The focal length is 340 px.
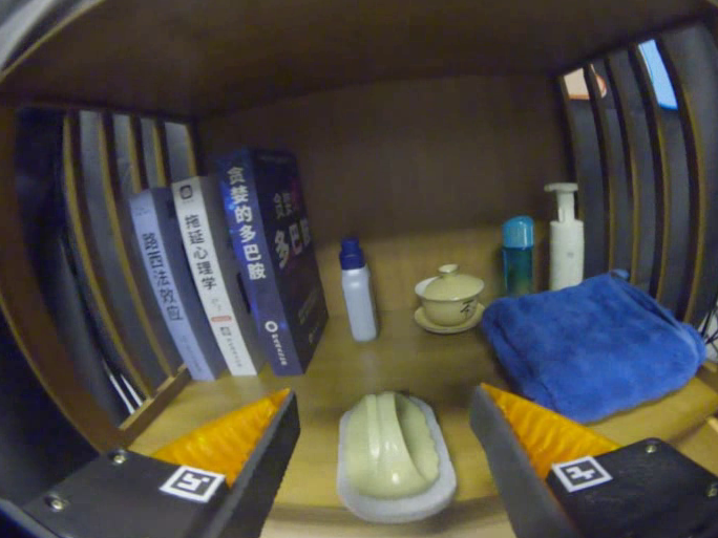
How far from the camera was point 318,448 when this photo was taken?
0.240 m

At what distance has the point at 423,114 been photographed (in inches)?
16.14

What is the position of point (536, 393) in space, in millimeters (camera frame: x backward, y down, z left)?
(-216, 108, -130)

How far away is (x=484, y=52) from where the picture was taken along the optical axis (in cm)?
28.9

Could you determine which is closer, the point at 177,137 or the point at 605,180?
the point at 605,180

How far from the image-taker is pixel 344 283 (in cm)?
38.9

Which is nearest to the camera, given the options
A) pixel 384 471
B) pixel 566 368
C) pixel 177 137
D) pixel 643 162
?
pixel 384 471

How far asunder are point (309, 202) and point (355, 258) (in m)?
0.130

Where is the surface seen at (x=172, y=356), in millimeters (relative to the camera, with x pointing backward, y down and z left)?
(-337, 112, 212)

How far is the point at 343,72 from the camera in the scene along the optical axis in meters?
0.343

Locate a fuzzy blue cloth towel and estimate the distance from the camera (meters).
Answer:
(591, 344), 0.227 meters

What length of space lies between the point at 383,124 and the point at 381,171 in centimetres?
7.5

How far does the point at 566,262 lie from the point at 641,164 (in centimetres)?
17.1

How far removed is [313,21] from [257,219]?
206 mm

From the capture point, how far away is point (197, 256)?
1.040 feet

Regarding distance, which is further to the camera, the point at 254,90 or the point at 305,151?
the point at 305,151

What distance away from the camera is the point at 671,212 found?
219 mm

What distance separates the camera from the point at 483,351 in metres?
0.342
